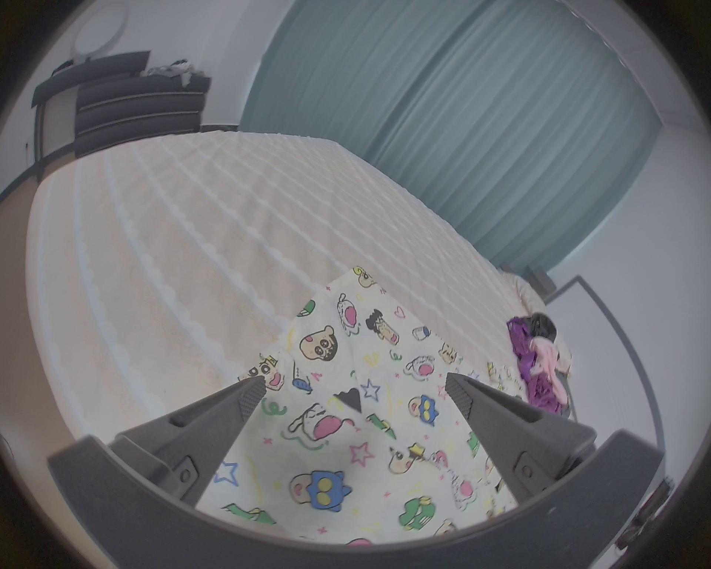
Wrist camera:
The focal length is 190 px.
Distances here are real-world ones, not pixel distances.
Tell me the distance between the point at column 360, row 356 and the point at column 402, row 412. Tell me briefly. About 9.1cm apart.
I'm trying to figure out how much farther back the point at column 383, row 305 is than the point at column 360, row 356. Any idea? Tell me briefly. About 7.9cm.
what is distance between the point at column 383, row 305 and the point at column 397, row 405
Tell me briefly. Somewhere around 15.6cm.
